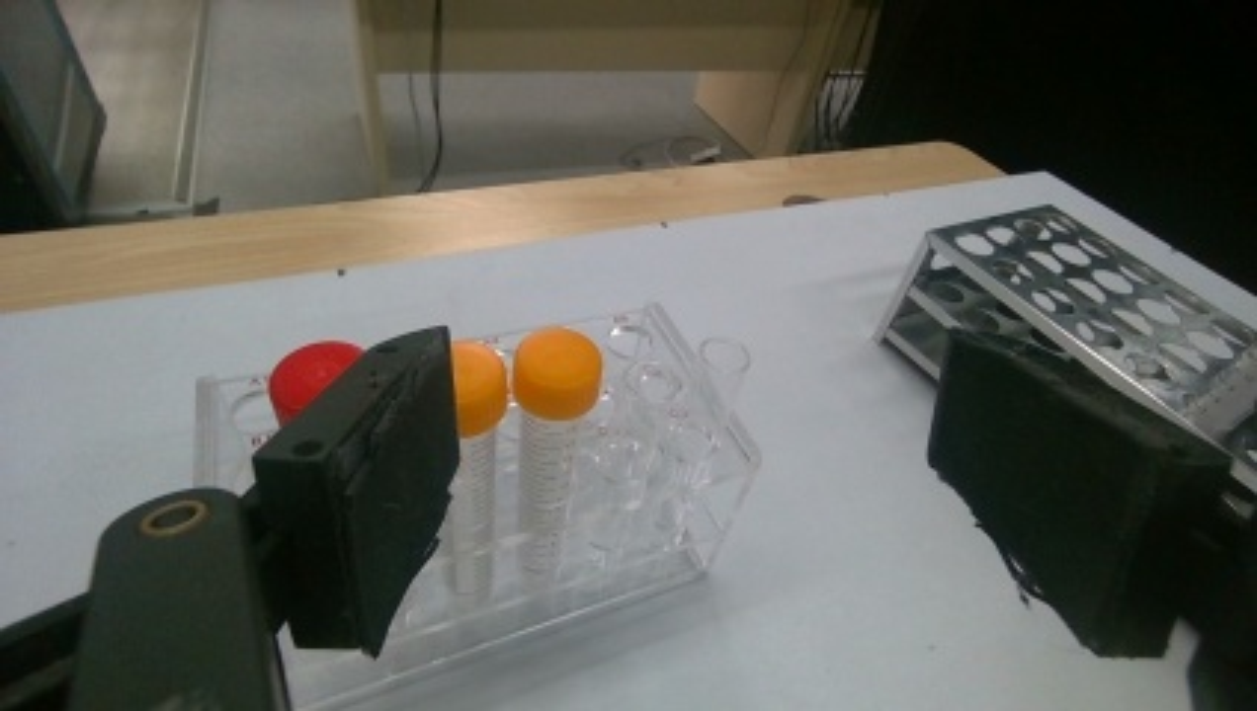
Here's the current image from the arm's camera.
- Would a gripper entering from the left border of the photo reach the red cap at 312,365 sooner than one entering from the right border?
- Yes.
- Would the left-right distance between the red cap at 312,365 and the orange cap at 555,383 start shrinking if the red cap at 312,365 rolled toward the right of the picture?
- Yes.
